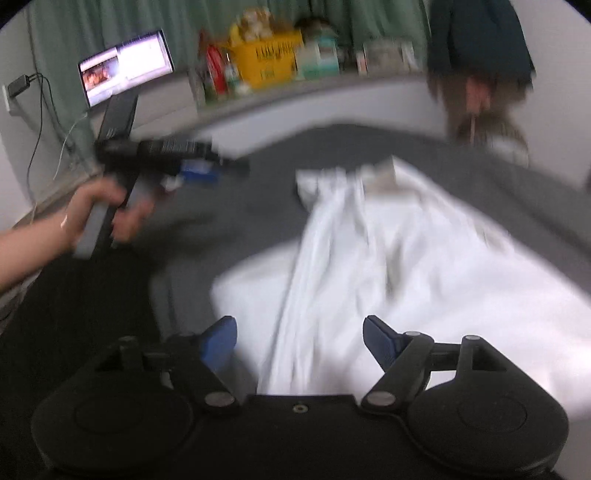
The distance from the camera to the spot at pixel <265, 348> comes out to twenty-six centimetres.
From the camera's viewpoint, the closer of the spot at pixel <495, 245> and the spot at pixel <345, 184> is the spot at pixel <495, 245>.
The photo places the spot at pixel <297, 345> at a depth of twenty-six centimetres.
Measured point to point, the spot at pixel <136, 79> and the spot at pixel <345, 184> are seventy-two centimetres apart.
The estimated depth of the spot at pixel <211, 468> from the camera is four centimetres.
